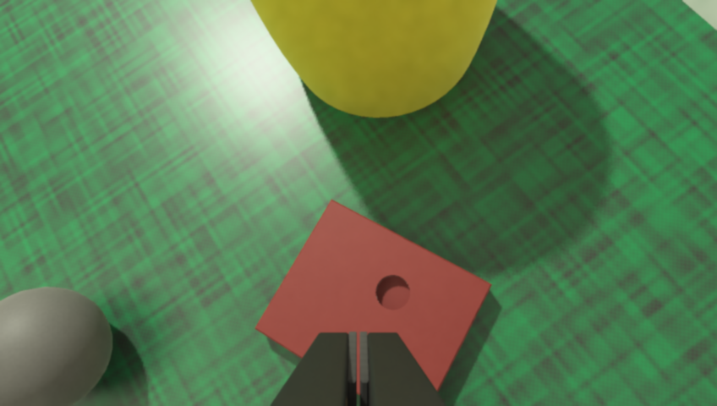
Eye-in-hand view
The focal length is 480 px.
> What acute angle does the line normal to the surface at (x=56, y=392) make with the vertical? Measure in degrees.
About 64 degrees.
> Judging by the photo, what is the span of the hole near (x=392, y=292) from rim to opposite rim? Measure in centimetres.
About 1.1 centimetres.
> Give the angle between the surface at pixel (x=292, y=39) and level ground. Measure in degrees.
About 88 degrees.
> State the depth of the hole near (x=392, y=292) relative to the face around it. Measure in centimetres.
About 0.4 centimetres.
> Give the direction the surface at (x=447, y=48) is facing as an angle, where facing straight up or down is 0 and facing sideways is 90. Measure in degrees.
About 87 degrees.
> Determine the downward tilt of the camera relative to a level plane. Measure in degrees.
About 73 degrees.
